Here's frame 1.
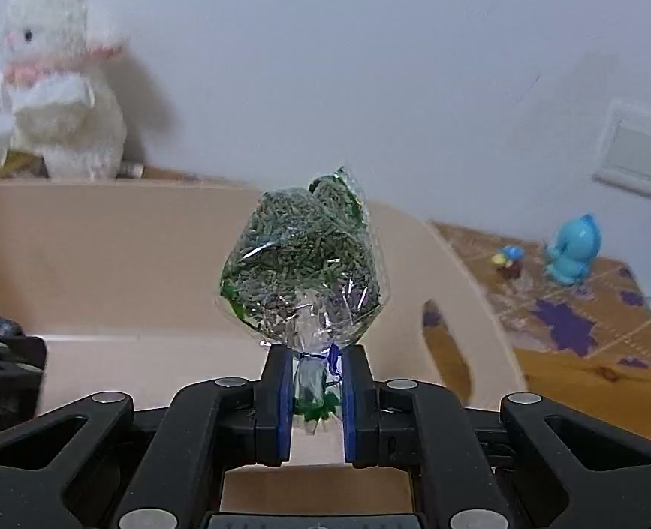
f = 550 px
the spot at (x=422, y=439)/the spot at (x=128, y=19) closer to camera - the spot at (x=422, y=439)
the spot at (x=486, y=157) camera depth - 56.5 centimeters
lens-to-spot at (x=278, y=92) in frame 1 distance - 56.6 centimeters
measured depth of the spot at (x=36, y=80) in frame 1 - 47.2 centimeters
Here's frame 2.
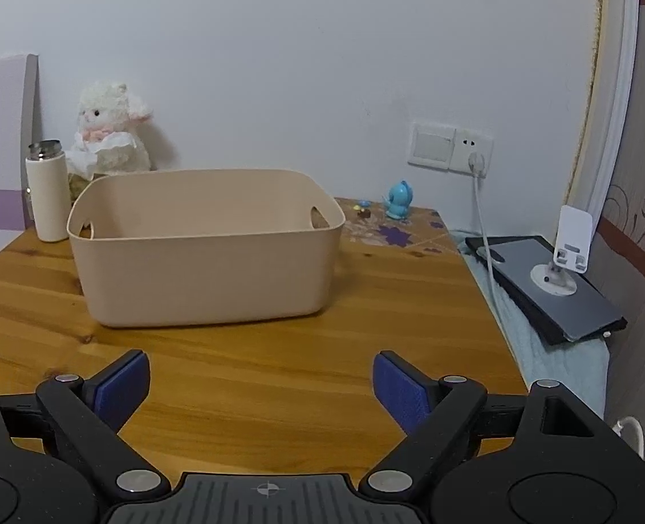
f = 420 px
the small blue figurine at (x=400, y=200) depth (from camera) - 77.1 centimeters
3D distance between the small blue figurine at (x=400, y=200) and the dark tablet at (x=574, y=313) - 38.0 centimeters
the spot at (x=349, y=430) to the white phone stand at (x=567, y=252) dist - 51.9 centimeters
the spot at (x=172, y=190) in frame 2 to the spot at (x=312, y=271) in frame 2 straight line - 24.4 centimeters
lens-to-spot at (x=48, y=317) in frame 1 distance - 35.8 centimeters
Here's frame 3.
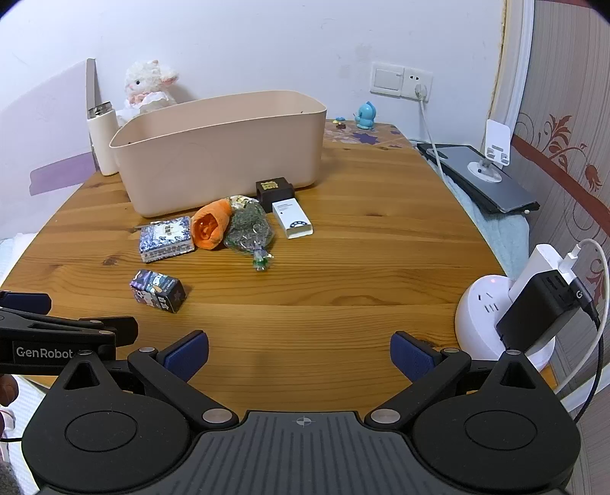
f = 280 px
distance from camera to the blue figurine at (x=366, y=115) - 61.6 centimeters
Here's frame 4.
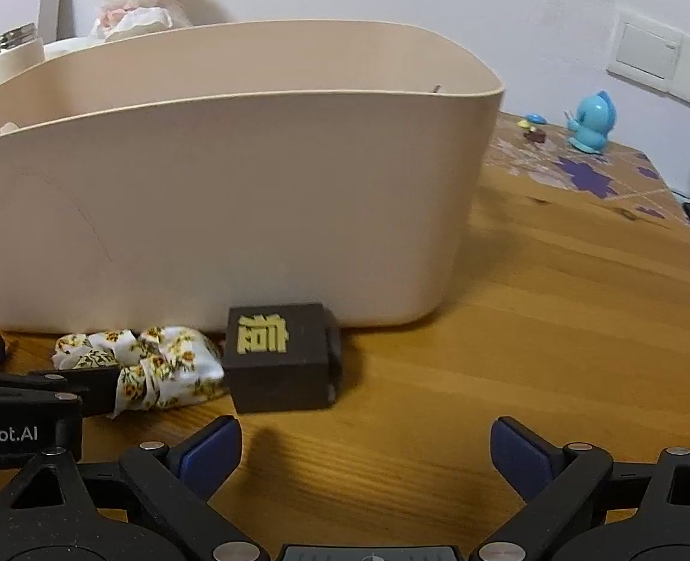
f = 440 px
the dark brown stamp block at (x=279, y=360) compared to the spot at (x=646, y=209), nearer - the dark brown stamp block at (x=279, y=360)
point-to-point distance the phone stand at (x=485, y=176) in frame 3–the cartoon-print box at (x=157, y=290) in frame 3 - 71.9 centimeters
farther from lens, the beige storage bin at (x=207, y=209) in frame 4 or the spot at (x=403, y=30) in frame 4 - the spot at (x=403, y=30) in frame 4
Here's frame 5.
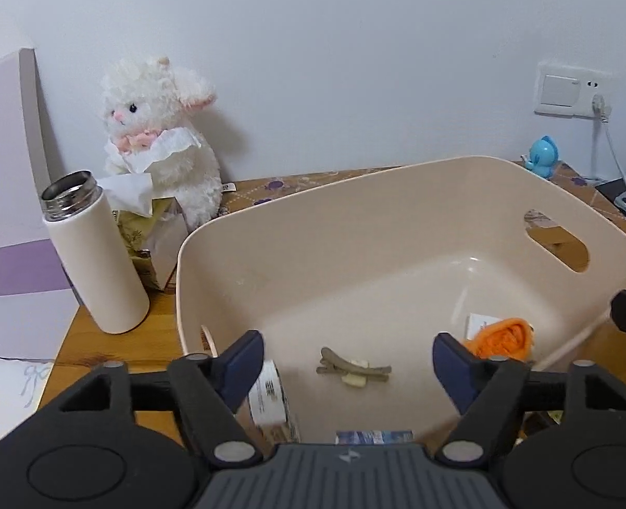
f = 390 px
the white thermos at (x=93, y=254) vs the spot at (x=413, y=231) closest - the white thermos at (x=93, y=254)
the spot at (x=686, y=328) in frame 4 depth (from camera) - 22.5 centimeters
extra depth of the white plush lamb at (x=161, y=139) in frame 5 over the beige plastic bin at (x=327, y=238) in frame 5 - 9.3 centimeters
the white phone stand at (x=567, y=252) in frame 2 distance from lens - 64.9 centimeters
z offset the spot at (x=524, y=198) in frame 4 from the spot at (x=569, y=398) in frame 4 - 14.6 centimeters
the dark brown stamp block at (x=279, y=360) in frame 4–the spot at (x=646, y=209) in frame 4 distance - 36.1 centimeters
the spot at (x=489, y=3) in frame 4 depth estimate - 43.5 centimeters
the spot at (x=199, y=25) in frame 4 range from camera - 53.7 centimeters
